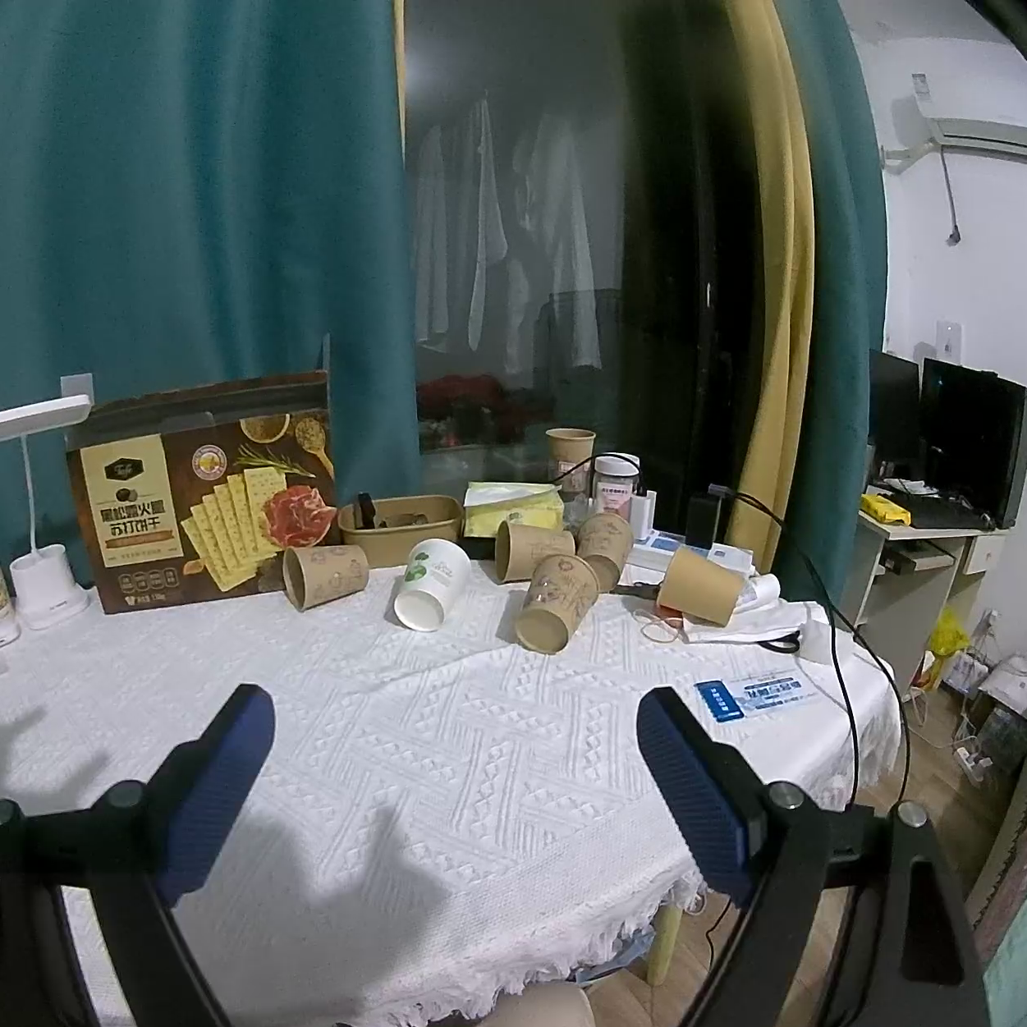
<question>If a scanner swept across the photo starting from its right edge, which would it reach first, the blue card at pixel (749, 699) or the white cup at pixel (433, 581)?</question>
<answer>the blue card</answer>
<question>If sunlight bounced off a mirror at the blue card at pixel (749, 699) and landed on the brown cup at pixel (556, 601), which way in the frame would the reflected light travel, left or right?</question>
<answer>left</answer>
